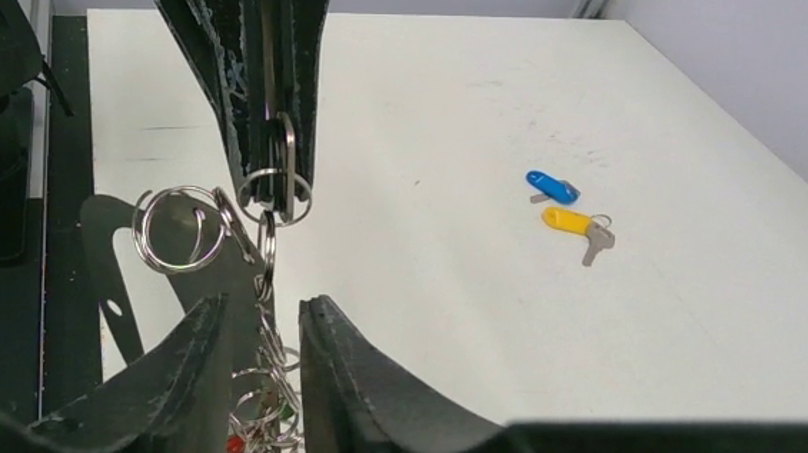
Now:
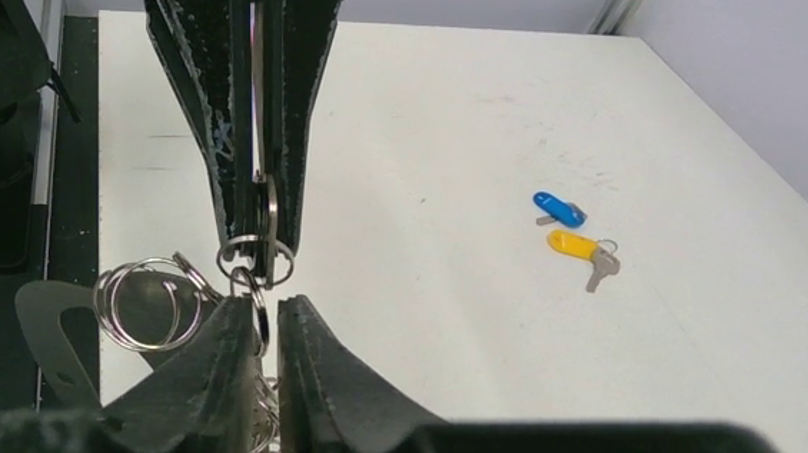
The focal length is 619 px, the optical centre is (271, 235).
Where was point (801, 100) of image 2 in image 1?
[785, 73]
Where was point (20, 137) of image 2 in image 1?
[14, 132]
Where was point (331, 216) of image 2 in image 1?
[326, 200]
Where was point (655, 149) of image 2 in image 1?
[644, 126]
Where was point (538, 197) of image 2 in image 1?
[531, 176]
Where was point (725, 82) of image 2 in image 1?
[710, 59]
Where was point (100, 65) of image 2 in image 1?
[91, 61]
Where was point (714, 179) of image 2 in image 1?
[703, 153]
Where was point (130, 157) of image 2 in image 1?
[124, 150]
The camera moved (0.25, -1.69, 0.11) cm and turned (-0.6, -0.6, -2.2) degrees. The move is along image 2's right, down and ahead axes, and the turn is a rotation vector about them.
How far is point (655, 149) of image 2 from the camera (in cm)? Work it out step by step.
Match in image 1: (644, 126)
Lens distortion: small
With the camera's turn undone = (644, 126) rotated by (0.6, 0.6, 2.2) degrees = (658, 133)
Parallax in y = 133 - 149 = -16 px
Pixels from centre = 133 - 235 = -102 px
Depth = (focal length · move down - pixels from centre · move ahead) / parallax = (619 · (-1.69) - (-102) · 0.11) / (-16) = (-1046.11 - (-11.22)) / (-16) = -1034.89 / (-16) = 64.7 cm
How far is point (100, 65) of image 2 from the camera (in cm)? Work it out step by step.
Match in image 1: (91, 61)
Lens distortion: small
With the camera's turn undone = (91, 61) rotated by (0.6, 0.6, 2.2) degrees = (104, 48)
Parallax in y = 48 - 65 = -17 px
Pixels from centre = 48 - 235 = -187 px
Depth = (focal length · move down - pixels from centre · move ahead) / parallax = (619 · (-1.69) - (-187) · 0.11) / (-17) = (-1046.11 - (-20.57)) / (-17) = -1025.54 / (-17) = 60.3 cm
